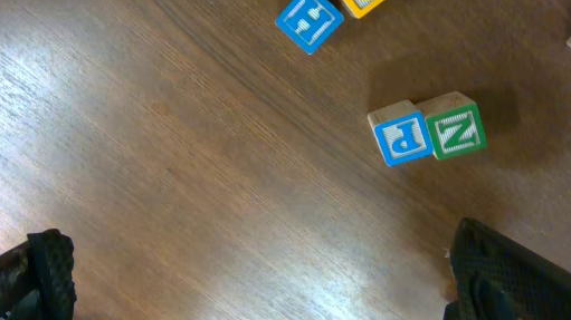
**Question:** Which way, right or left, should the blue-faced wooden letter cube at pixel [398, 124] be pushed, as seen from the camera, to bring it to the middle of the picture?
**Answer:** Left

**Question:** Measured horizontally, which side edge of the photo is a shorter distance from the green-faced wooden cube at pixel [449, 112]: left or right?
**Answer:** Right

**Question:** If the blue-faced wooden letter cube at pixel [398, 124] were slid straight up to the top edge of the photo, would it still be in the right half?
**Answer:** Yes

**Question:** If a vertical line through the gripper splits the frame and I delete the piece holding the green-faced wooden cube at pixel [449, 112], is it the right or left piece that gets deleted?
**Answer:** Right

